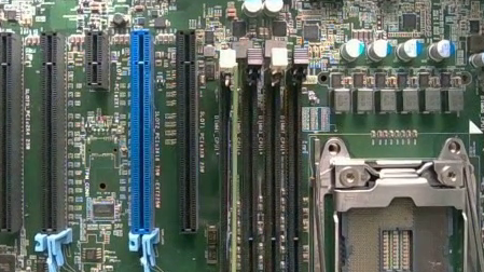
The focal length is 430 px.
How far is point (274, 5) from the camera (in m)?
0.192
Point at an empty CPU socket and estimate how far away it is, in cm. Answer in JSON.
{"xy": [397, 242], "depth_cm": 19.6}
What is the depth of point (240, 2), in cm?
20.1
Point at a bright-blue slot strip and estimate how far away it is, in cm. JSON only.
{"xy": [143, 135], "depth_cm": 19.3}
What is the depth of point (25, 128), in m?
0.200
